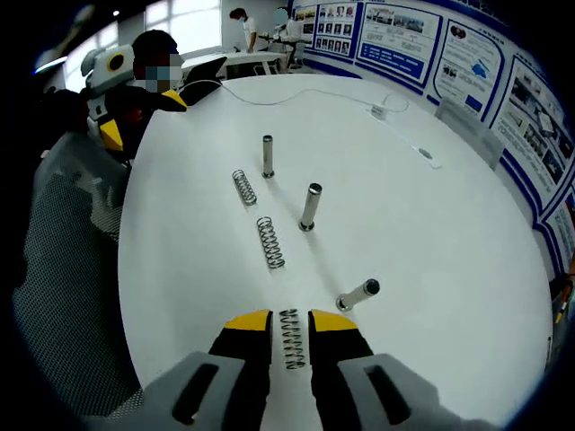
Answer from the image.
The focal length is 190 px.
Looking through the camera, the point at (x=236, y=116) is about 35.3 cm away.
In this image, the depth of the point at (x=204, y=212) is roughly 20.4 cm.
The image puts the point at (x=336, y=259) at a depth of 18.3 cm.
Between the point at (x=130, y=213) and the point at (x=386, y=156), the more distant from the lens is the point at (x=386, y=156).
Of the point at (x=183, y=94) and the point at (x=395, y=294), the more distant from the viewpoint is the point at (x=183, y=94).
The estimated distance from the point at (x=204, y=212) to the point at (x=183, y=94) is 43.3 cm.
